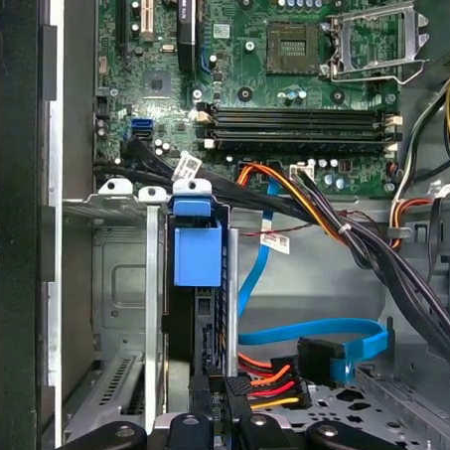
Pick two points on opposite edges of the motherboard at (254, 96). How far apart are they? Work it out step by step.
True size: about 24.5 cm
Opposite edges: (97, 93), (399, 99)
Size in pixels = sqrt((399 - 97)^2 + (99 - 93)^2) = 302 px
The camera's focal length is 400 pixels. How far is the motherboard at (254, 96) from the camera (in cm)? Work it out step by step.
Distance = focal length * true size / size in pixels = 400 * 24.5 / 302 = 32.5 cm
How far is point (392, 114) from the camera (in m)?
0.306
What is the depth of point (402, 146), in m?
0.327
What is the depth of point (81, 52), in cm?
27.4
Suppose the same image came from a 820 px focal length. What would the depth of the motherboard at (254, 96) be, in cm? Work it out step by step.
Distance = focal length * true size / size in pixels = 820 * 24.5 / 302 = 66.5 cm
